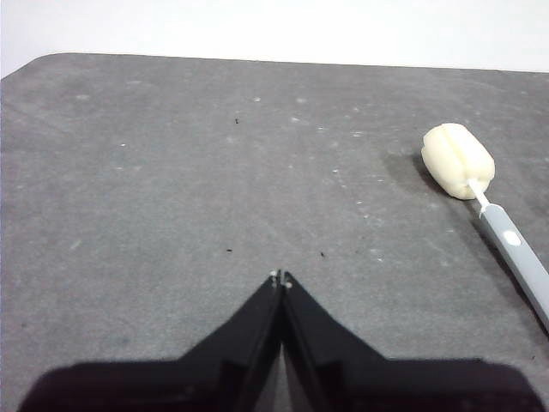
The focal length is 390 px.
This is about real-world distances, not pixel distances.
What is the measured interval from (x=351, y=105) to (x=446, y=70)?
0.896 ft

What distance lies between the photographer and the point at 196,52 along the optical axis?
67.6cm

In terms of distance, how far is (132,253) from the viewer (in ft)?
0.939

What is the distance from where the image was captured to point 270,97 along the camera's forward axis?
55.5 cm

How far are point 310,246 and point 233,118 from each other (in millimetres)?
246

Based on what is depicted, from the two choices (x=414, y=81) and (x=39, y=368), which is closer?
(x=39, y=368)

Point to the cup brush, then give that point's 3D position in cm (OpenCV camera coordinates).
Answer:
[459, 161], at (16.4, -4.1, 36.0)

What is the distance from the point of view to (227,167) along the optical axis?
39.2cm

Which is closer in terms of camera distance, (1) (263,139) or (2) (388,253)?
(2) (388,253)

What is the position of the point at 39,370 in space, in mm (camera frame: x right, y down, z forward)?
(-131, 89, 211)

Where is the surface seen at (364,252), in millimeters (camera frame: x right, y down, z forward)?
(65, 36, 303)

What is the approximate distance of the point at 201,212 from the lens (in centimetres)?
33.2

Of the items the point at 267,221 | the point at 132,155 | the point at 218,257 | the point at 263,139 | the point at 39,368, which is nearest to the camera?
the point at 39,368

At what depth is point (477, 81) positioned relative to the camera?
2.184 feet

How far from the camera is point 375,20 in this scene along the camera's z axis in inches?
26.10

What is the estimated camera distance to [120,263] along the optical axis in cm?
27.8

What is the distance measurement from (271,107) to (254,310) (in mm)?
454

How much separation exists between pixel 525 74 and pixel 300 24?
42.5 cm
